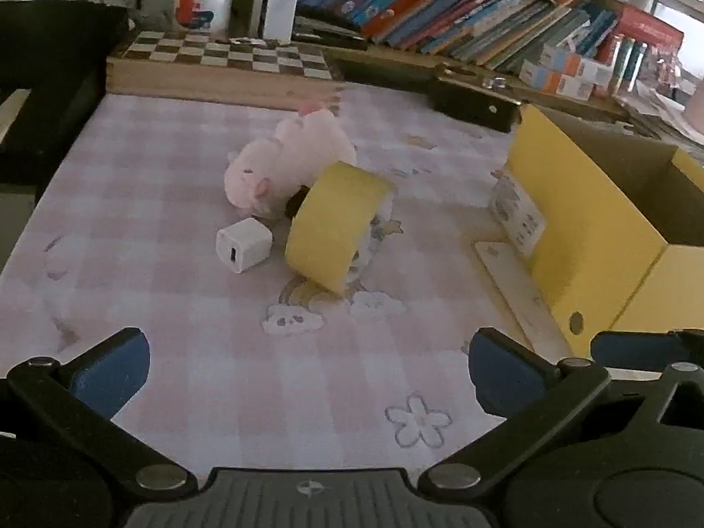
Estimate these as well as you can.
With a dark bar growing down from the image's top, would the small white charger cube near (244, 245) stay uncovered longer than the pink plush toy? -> Yes.
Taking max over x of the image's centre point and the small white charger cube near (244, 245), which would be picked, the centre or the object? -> The centre.
